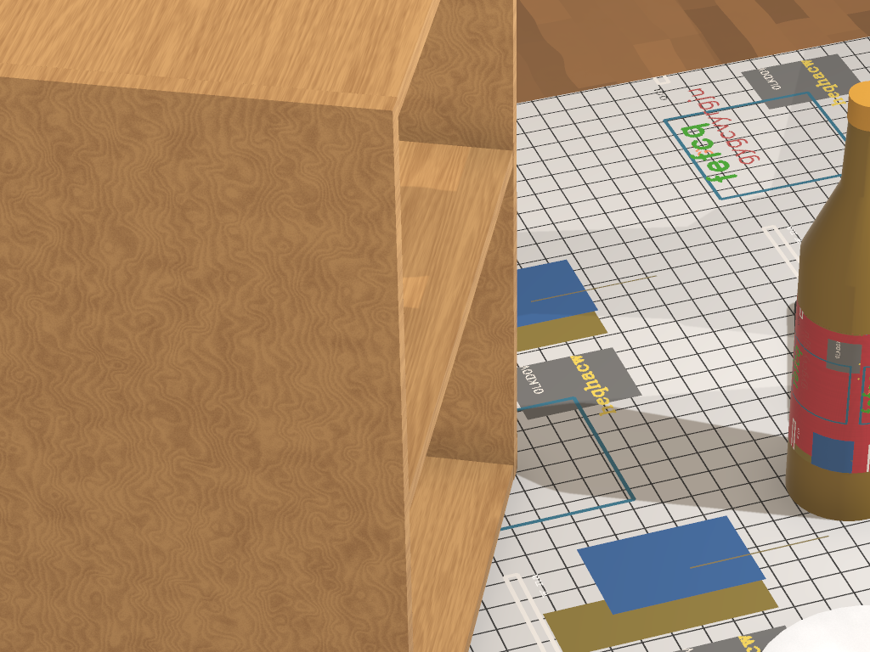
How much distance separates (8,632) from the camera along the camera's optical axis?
1.739 metres

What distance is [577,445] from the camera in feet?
6.847

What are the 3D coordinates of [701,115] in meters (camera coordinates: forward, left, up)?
(2.411, -0.205, 0.162)

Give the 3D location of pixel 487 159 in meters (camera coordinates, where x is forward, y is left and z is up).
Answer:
(1.898, -0.032, 0.101)

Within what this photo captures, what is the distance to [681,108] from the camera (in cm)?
241.9

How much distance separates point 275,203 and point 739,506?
1.968 feet

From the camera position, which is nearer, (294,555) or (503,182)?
(294,555)

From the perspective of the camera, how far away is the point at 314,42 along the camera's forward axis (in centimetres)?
153.8

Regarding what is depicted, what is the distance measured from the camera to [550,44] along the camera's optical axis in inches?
162.82

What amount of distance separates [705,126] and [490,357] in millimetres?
465

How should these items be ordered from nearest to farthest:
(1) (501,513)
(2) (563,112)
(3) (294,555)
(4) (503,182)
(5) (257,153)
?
(5) (257,153), (3) (294,555), (4) (503,182), (1) (501,513), (2) (563,112)

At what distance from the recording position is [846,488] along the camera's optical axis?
2.003 metres

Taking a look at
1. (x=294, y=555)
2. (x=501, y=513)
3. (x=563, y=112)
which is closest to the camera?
(x=294, y=555)

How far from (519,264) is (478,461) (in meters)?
0.243

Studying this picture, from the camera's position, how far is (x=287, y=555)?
5.468 ft

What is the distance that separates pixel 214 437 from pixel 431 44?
35.1cm

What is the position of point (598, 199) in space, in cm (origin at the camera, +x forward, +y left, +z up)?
(232.1, -12.1, 9.4)

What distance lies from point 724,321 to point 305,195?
724 millimetres

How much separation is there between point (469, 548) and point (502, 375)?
0.372 feet

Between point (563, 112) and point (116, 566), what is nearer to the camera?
point (116, 566)

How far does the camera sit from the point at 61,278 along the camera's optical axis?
5.195ft

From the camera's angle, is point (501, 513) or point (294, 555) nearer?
point (294, 555)

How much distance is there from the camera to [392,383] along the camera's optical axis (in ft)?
5.197
